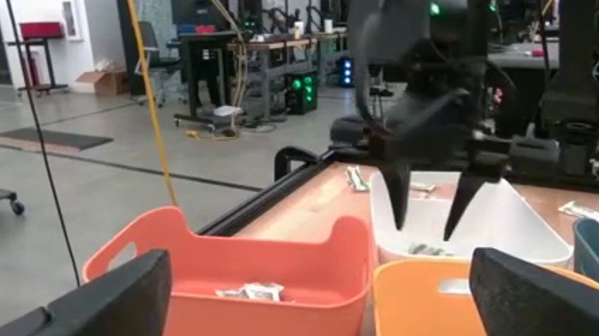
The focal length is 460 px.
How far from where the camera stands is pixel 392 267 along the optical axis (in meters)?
0.31

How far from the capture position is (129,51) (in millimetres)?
4813

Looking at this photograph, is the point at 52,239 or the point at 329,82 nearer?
the point at 52,239

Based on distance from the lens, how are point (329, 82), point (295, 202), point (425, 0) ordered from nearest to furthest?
1. point (425, 0)
2. point (295, 202)
3. point (329, 82)

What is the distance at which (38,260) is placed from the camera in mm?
1865

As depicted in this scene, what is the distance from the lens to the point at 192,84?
373.9cm

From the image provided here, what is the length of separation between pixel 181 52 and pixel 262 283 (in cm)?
351.4

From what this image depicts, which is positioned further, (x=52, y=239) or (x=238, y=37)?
(x=238, y=37)

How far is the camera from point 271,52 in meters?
4.20

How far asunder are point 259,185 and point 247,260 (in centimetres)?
215.0

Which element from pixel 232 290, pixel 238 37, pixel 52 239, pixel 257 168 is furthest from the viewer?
pixel 238 37

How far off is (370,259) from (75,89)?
5.39 metres

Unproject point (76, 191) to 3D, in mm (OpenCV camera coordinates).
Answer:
(-1288, 135, 2570)

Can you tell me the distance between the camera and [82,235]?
6.764 feet

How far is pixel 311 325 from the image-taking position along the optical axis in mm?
270

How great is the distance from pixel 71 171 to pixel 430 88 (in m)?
3.01

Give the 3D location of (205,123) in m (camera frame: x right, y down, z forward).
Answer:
(-0.786, -0.367, 3.787)

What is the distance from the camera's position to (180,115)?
380.3cm

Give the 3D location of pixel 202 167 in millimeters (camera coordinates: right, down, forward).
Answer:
(-613, -3, 2861)

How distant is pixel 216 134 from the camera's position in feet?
11.72

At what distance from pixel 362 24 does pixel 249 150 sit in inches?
114.52

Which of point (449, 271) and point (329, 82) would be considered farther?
point (329, 82)

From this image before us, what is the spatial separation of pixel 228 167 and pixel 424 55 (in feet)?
8.54
